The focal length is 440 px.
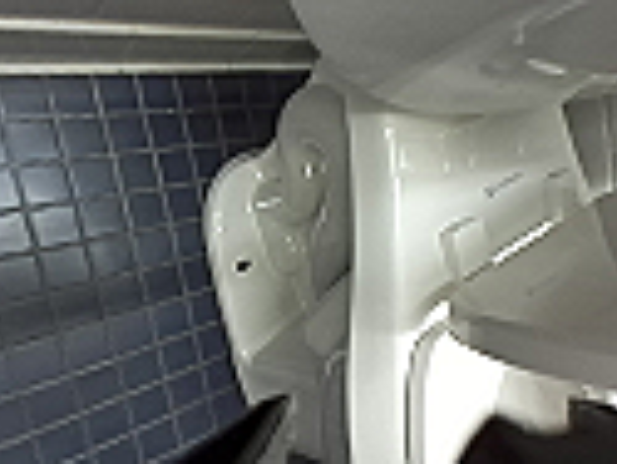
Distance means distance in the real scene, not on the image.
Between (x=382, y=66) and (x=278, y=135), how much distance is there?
1.049 feet

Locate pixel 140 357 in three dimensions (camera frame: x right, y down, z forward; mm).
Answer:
(-225, 170, 611)

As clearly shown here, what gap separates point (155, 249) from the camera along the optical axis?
63.4cm

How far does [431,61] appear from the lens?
0.781 ft

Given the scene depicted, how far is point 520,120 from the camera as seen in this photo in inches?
14.98

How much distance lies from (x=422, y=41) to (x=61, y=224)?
0.51 meters

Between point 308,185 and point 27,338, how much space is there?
1.249ft

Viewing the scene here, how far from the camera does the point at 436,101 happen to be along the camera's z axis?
0.927ft

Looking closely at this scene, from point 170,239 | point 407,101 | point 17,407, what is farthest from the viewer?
point 170,239

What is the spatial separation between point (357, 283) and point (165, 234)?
40.1 centimetres

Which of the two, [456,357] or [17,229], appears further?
[17,229]

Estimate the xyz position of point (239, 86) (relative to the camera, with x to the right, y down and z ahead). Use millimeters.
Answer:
(-108, -232, 721)

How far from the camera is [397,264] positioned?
302 mm

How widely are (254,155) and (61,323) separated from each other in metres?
0.34

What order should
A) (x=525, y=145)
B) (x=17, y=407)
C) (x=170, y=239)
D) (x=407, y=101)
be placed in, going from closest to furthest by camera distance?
1. (x=407, y=101)
2. (x=525, y=145)
3. (x=17, y=407)
4. (x=170, y=239)

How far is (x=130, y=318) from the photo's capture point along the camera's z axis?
1.998ft

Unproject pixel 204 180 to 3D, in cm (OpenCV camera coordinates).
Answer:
(-15.4, -7.7, 68.1)

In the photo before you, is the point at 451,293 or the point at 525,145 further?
the point at 525,145

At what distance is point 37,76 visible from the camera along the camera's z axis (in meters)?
0.57

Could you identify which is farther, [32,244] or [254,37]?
[254,37]

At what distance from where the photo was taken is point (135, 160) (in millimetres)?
629

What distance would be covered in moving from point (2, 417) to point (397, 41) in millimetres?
584

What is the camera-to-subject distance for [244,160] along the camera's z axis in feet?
2.26
